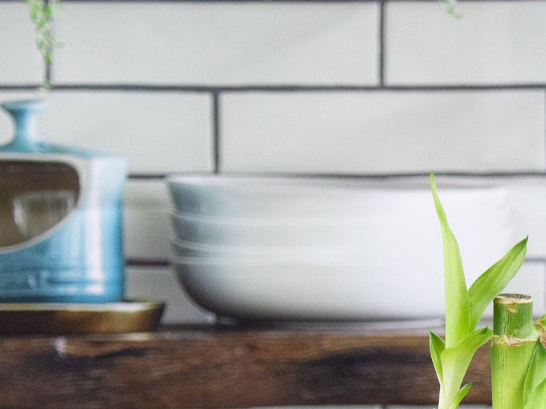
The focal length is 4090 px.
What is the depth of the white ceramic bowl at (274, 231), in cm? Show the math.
Endpoints: (171, 224), (402, 237)
True size ≈ 17.0 cm
Apparent size = sqrt((402 - 171)^2 + (237 - 224)^2) = 231 px
Depth = focal length * true size / apparent size = 4090 * 17.0 / 231 = 301.0 cm
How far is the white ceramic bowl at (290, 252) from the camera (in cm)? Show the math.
Endpoints: (172, 250), (382, 254)
True size ≈ 15.5 cm
Apparent size = sqrt((382 - 172)^2 + (254 - 250)^2) = 210 px
Depth = focal length * true size / apparent size = 4090 * 15.5 / 210 = 301.9 cm
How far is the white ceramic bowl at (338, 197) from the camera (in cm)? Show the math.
Endpoints: (169, 197), (506, 197)
True size ≈ 24.9 cm
Apparent size = 506 - 169 = 337 px
Depth = focal length * true size / apparent size = 4090 * 24.9 / 337 = 302.2 cm
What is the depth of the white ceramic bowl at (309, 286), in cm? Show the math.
Endpoints: (181, 287), (442, 291)
True size ≈ 19.3 cm
Apparent size = sqrt((442 - 181)^2 + (291 - 287)^2) = 261 px
Depth = focal length * true size / apparent size = 4090 * 19.3 / 261 = 302.4 cm
